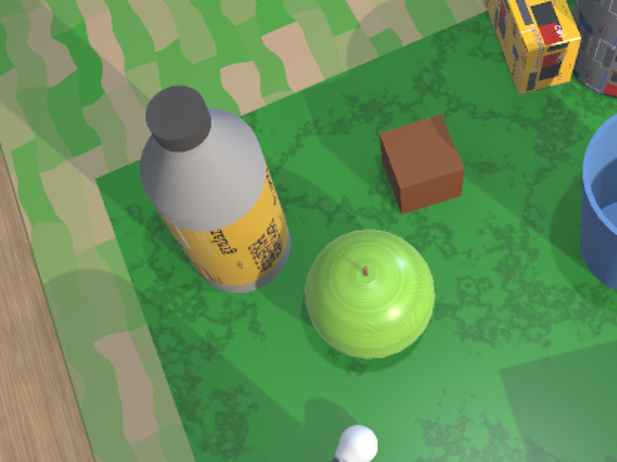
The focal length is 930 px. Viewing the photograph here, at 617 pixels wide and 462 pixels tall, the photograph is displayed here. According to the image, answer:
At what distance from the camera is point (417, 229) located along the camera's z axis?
1.973ft

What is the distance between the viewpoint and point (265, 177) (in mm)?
507

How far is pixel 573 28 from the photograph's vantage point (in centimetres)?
58.1

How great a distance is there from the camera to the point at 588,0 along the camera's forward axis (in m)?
0.557

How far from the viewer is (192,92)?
17.66 inches

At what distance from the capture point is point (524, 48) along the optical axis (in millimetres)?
584

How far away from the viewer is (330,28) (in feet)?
2.184

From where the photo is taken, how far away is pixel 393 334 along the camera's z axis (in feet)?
1.716
